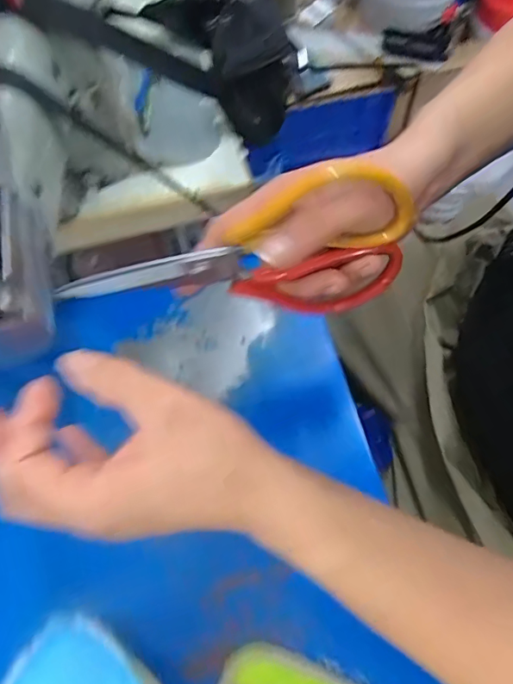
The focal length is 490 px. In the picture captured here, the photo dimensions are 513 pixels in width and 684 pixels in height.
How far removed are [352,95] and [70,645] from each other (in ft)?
3.079

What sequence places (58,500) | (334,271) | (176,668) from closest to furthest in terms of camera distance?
(58,500)
(334,271)
(176,668)

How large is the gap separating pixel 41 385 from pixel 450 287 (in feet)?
1.390

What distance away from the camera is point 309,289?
0.294 m

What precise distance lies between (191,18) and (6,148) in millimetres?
370

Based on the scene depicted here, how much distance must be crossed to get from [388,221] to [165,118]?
33.2 cm

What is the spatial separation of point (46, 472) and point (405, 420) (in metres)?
0.401

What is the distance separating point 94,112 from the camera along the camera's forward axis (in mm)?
418

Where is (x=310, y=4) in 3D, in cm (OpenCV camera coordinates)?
(11.6, -72.0, 99.9)

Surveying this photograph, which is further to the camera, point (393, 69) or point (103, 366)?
point (393, 69)

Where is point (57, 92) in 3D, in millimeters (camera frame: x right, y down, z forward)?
(-162, -204, 394)

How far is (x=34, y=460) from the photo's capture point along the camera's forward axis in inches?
9.48

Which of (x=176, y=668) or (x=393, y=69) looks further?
(x=393, y=69)

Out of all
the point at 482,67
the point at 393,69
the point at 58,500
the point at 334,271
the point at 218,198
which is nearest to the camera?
the point at 58,500

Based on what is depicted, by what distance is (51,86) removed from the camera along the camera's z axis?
15.23 inches

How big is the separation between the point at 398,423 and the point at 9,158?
45.2cm

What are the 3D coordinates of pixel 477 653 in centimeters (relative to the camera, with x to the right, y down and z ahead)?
(11.2, 15.8, 25.2)

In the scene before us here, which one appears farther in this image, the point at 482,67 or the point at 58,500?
the point at 482,67

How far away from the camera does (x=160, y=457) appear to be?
23.0 cm

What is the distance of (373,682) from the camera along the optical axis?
38.9 cm

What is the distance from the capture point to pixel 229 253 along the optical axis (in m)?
0.272

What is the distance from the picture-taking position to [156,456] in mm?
232

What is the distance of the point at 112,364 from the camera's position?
24.8cm
